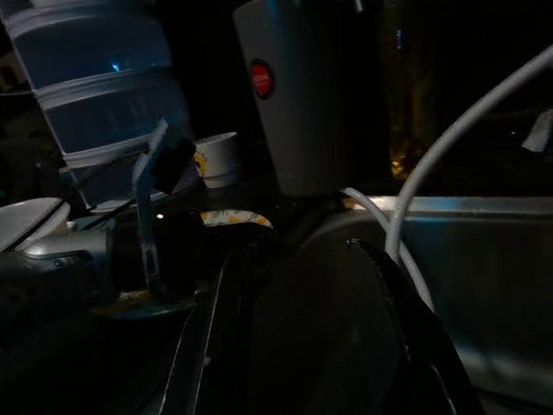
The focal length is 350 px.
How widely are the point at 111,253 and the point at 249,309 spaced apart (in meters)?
0.212

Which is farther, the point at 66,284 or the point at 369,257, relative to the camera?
the point at 66,284

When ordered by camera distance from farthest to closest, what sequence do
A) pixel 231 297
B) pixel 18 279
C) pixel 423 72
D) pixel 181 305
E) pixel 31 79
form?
pixel 31 79 > pixel 423 72 > pixel 181 305 > pixel 18 279 > pixel 231 297

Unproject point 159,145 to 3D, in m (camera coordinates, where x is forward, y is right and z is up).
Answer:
(0.246, -0.084, 0.036)

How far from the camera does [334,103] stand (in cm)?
41.3

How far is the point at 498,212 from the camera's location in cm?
35.4

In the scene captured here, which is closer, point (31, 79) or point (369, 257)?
point (369, 257)

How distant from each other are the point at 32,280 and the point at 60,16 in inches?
16.60

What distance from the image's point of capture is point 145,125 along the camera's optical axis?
570mm

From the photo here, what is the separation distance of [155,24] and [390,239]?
52.6 cm

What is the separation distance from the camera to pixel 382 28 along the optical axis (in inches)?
14.45

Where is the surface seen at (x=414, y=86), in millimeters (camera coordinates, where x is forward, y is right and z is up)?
(378, 147, 120)

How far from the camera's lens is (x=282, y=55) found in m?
0.392

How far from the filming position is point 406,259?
1.230ft

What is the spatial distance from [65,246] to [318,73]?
1.002ft

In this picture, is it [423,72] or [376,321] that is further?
[423,72]

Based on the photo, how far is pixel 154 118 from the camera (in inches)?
22.80

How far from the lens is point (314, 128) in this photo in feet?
1.369

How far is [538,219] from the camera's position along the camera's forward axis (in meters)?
0.335

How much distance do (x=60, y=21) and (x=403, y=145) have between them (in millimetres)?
489

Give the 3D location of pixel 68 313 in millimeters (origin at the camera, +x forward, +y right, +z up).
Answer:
(243, -149, -83)

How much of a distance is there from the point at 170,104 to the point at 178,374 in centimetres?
59.8

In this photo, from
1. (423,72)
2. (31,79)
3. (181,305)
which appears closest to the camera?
(181,305)
